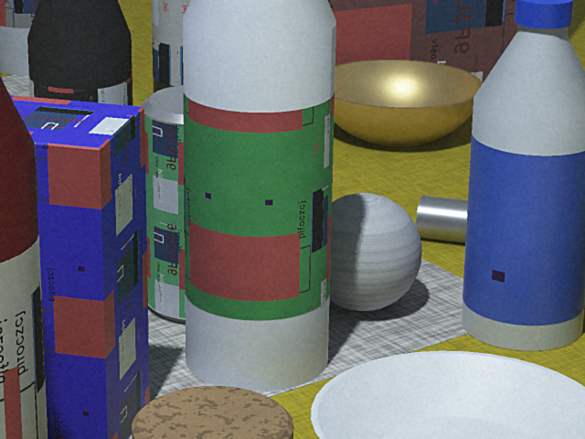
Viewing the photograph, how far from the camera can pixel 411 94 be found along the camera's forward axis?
1303 millimetres

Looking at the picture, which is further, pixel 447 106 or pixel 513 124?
pixel 447 106

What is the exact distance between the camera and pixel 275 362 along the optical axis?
869mm

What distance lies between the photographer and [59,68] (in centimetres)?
96.6

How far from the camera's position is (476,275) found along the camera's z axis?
925mm

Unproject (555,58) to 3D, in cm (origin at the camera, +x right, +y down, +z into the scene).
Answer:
(13.6, -8.4, 88.1)

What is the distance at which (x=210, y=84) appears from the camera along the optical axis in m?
0.822

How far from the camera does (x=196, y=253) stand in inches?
33.94

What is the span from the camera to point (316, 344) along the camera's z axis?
88.2cm

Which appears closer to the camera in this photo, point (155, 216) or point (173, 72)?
point (155, 216)

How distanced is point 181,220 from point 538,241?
192mm

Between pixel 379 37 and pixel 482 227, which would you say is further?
pixel 379 37

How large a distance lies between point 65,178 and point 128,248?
60 mm

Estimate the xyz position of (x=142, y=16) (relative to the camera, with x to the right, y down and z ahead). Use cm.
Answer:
(-13.9, -18.7, 157.5)

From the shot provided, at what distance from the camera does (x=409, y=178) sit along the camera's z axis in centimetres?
117.6

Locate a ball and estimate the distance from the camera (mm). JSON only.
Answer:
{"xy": [371, 251], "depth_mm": 930}

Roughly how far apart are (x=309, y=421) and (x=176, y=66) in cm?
52.7

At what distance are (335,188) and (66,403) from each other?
40.3cm

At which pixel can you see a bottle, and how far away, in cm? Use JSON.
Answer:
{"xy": [528, 189], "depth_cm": 89.0}
